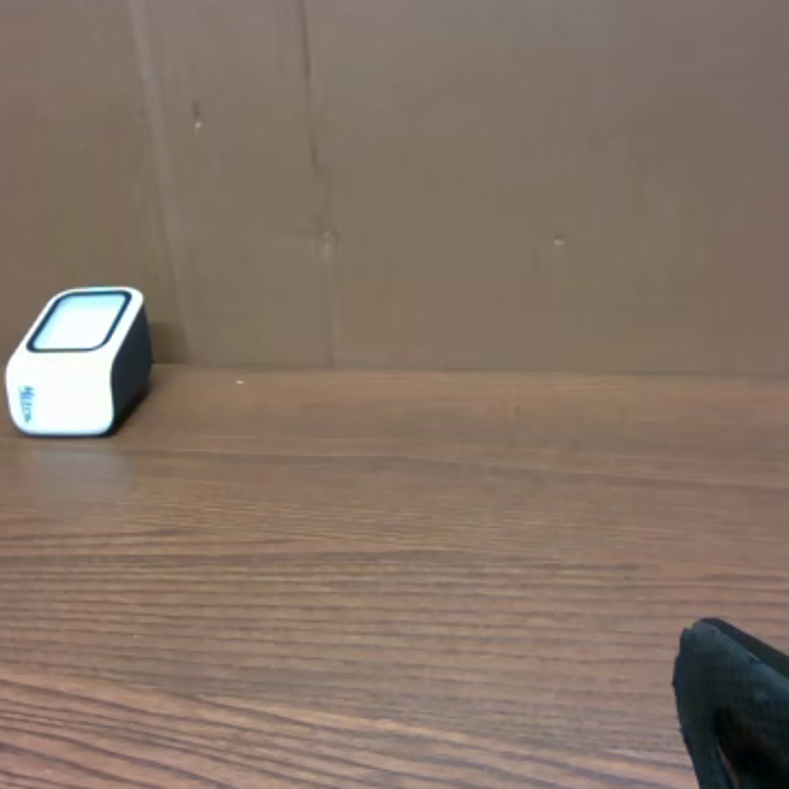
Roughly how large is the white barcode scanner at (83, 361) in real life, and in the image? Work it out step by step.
True size: about 11.1 cm
Edge pixels: (9, 361), (150, 361)
Apparent size = 150 - 9 = 141 px
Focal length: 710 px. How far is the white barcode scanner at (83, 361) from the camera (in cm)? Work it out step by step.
Distance from the camera = focal length * true size / apparent size = 710 * 11.1 / 141 = 55.9 cm
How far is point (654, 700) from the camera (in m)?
0.30
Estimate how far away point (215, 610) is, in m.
0.38
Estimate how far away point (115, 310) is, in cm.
59.7
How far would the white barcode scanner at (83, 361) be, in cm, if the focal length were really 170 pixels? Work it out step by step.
Distance from the camera = focal length * true size / apparent size = 170 * 11.1 / 141 = 13.4 cm
